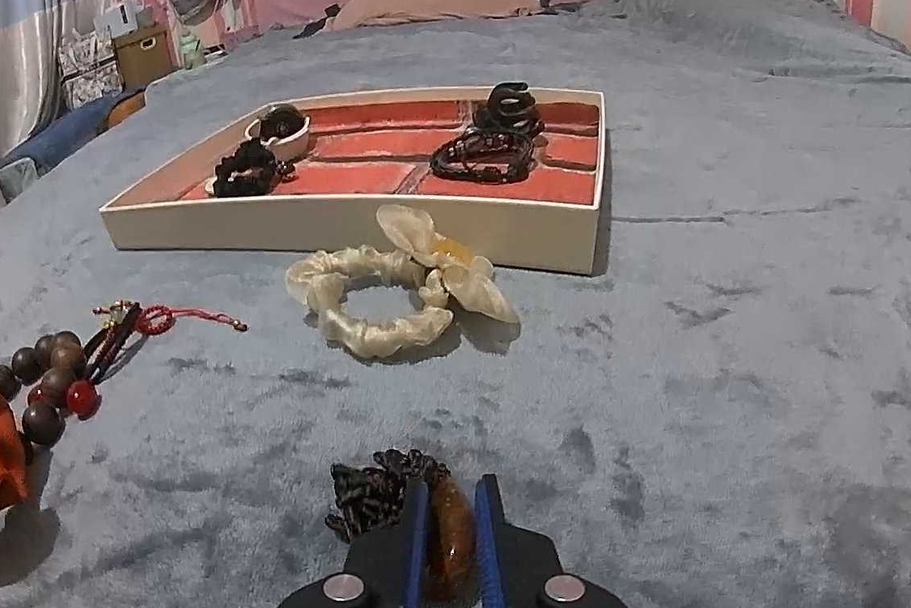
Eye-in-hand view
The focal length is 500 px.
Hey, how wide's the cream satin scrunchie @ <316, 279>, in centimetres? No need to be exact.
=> 6 cm.
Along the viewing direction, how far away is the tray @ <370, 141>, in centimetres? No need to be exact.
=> 39 cm.
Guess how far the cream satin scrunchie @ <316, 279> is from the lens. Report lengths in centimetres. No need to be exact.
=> 20 cm.
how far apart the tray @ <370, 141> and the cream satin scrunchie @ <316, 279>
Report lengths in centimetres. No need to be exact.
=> 25 cm.
